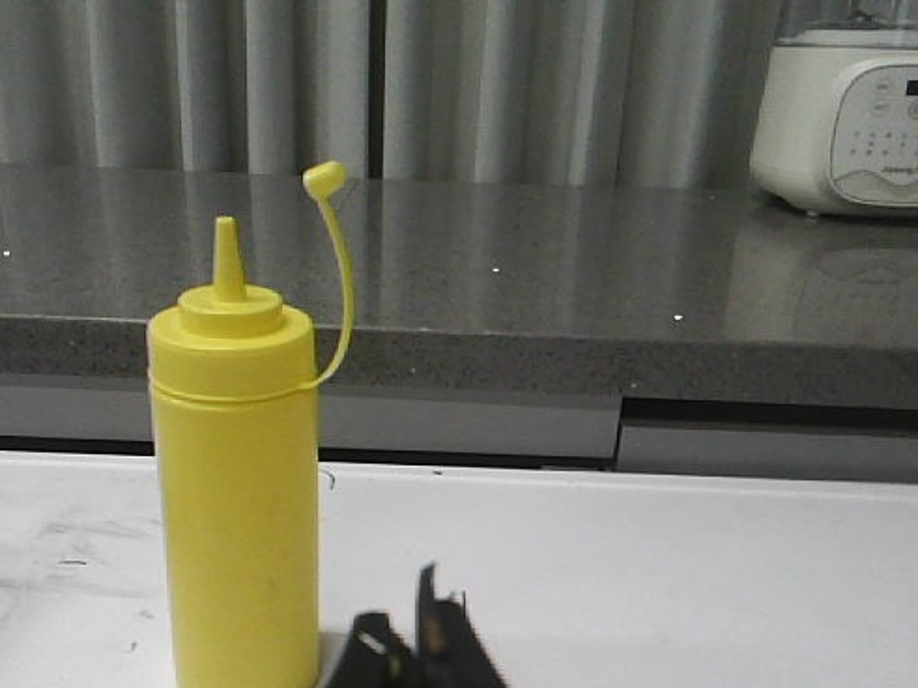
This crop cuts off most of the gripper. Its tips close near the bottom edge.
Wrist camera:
jaw tip to the bottle at pixel (x=242, y=526) distance - 0.234 m
